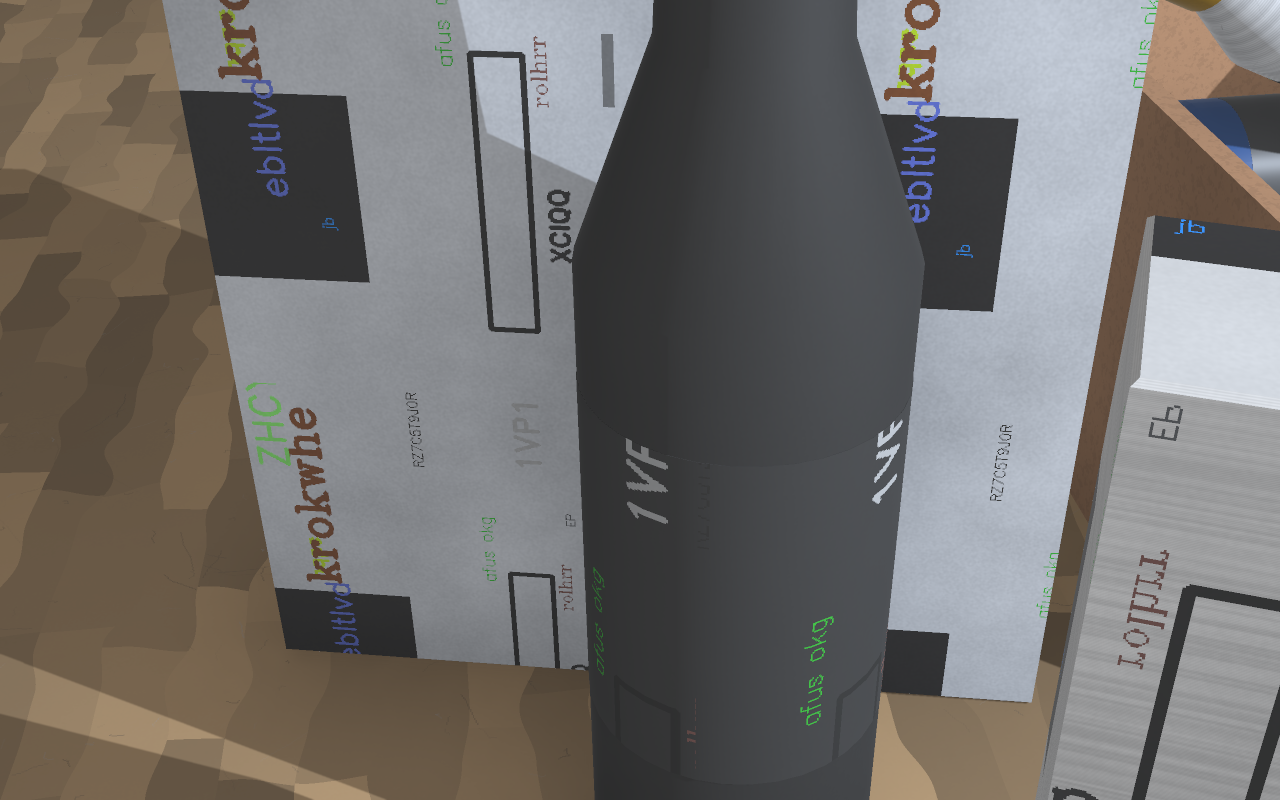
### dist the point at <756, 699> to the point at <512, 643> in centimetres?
10.6

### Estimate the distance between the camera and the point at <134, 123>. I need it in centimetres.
65.3

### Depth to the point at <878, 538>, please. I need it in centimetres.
27.2

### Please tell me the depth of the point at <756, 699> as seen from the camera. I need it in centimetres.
27.9

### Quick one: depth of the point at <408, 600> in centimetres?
36.7

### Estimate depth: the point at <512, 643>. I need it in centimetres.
37.1

